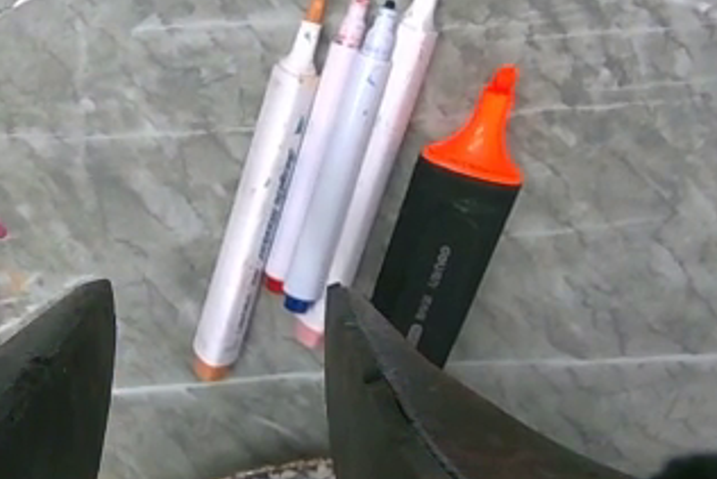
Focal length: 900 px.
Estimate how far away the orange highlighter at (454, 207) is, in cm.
22.9
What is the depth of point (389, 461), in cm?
8.1
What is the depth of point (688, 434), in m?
0.259
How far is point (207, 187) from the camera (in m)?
0.250
